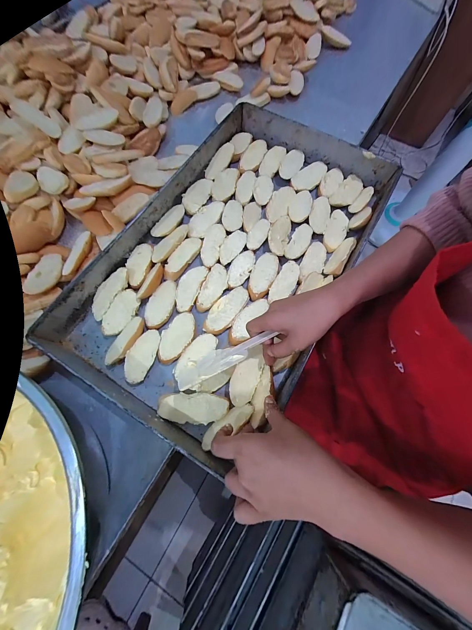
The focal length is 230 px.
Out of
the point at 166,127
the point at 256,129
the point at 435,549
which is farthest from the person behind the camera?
the point at 166,127

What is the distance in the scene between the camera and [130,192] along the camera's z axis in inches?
18.37

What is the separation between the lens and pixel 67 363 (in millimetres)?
331

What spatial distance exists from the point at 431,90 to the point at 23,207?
1703 mm

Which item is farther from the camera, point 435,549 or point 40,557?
point 40,557

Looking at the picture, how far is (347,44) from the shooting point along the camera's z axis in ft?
2.274

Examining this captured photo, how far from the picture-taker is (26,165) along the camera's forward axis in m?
0.481

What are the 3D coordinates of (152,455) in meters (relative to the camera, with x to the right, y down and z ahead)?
(-0.122, 0.207, 0.341)

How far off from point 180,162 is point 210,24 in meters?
0.542

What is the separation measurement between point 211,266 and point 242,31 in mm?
738

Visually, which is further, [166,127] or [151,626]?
[151,626]

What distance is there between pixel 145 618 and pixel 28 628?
85.6 cm

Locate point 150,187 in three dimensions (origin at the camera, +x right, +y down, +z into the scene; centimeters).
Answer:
(-17.3, -25.7, 46.9)

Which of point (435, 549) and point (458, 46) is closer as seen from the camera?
point (435, 549)

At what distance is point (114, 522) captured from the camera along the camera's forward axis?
0.318 meters

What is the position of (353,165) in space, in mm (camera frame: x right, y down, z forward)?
(247, -313, 486)

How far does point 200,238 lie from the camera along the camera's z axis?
0.456 metres

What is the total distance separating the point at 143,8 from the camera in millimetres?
820

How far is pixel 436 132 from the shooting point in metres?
1.427

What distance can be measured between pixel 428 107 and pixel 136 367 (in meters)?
1.800

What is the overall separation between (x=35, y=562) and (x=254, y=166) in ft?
2.289

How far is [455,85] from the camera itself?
110.6 cm

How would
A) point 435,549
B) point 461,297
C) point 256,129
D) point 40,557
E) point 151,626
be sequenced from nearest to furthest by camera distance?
point 435,549, point 461,297, point 40,557, point 256,129, point 151,626
